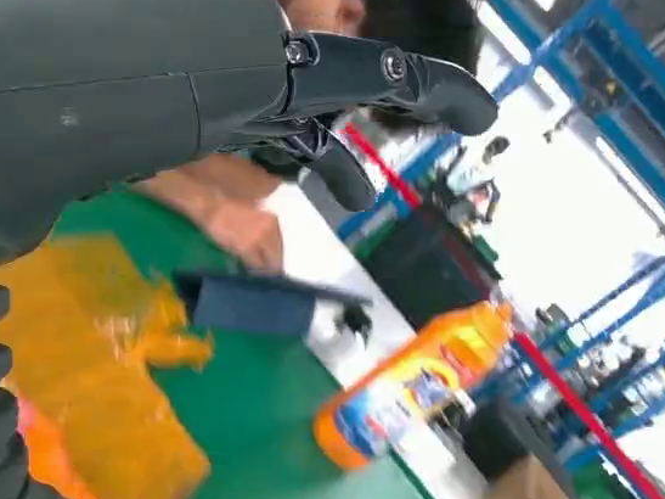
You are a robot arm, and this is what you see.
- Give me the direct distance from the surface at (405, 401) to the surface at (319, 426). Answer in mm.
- about 117 mm
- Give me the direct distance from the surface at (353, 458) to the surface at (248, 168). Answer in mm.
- about 523 mm
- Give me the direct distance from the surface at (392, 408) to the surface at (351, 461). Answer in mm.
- about 90 mm
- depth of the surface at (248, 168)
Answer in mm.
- about 919 mm
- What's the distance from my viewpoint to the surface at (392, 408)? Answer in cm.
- about 58.4 cm
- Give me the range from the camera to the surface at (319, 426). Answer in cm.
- about 62.6 cm
